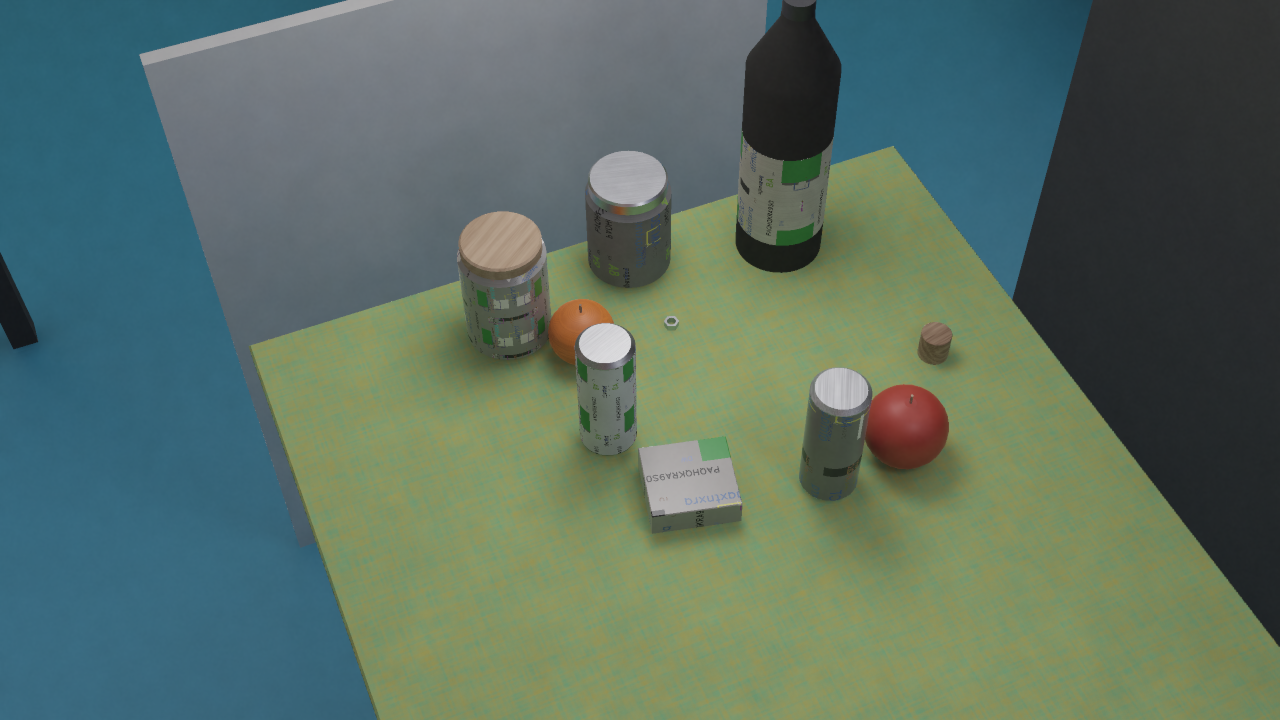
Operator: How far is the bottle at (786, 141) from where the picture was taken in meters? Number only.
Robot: 1.44
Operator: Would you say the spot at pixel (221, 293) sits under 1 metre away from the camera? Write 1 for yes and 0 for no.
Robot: 0
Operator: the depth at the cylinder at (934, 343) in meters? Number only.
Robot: 1.48
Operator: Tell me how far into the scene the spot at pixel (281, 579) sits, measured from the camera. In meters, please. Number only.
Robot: 2.33
